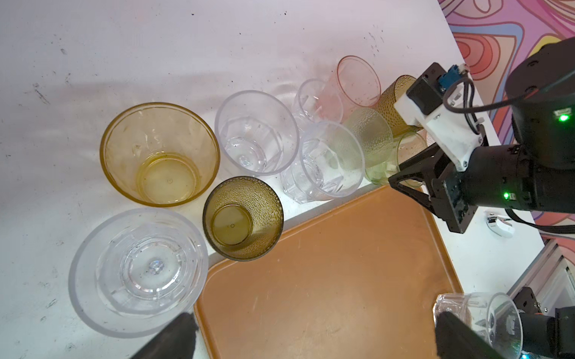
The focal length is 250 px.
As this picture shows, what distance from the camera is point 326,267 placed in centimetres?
33.4

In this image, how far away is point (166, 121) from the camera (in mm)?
245

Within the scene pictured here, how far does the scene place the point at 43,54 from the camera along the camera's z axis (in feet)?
0.95

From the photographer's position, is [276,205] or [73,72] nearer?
[276,205]

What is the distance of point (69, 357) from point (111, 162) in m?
0.16

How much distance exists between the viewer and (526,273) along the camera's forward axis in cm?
49.4

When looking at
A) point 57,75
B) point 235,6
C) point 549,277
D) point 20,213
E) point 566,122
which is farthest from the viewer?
point 549,277

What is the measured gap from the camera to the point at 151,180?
0.29 meters

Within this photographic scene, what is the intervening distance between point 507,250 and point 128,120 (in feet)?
2.23

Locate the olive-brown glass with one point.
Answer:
(242, 219)

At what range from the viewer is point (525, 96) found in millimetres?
152

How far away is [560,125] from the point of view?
0.467 ft

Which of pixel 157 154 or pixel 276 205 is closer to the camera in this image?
pixel 276 205

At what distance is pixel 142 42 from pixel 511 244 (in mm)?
738

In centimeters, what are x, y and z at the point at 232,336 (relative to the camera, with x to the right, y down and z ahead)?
(-5.7, 15.8, 27.8)

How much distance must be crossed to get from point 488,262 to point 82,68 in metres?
0.69

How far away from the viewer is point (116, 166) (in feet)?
0.73

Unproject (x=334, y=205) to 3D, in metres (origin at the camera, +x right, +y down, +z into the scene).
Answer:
(0.070, 0.036, 0.364)
